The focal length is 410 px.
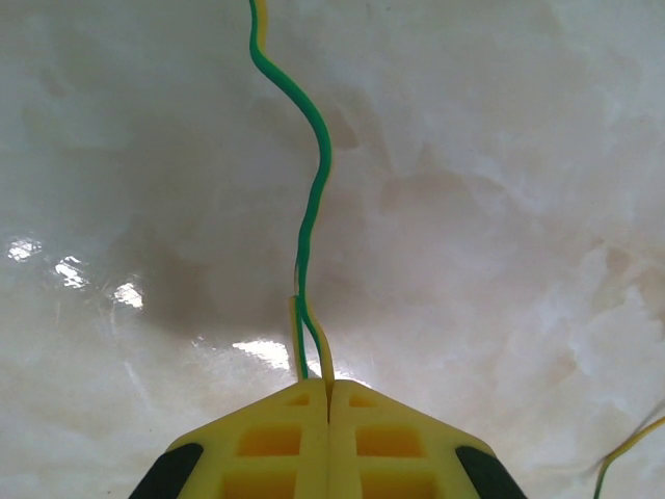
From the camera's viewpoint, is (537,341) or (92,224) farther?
(537,341)

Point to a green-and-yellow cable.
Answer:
(313, 208)

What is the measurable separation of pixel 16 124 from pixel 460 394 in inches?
5.29

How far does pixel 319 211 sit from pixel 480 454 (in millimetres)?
61

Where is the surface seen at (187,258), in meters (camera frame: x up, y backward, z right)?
(-0.001, -0.097, -0.033)

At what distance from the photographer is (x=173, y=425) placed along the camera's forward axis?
111mm

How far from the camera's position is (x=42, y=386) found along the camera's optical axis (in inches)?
3.92

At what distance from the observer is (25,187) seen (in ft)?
0.277

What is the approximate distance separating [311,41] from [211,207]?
42mm

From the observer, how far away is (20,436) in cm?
10.3

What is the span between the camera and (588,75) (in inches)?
3.98

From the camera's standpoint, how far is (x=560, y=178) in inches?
4.30

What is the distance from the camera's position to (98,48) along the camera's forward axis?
7.9cm

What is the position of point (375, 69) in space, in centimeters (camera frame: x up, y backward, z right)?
(4.1, -9.1, 1.1)

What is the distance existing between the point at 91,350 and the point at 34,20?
7.1 centimetres

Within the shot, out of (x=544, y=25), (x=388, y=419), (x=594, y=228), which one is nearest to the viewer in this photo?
(x=388, y=419)

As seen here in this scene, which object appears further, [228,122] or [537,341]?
[537,341]

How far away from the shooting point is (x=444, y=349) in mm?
121
